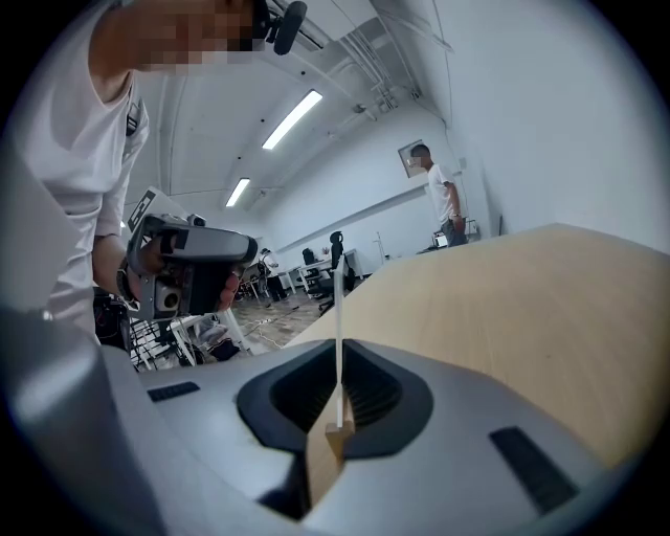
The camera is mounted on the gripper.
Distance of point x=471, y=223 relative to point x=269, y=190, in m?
4.696m
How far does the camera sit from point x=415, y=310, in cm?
35.1cm
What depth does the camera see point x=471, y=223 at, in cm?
203.5cm
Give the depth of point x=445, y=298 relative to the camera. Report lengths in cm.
34.1cm
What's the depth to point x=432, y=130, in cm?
187.8cm
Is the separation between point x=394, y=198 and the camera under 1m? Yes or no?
No
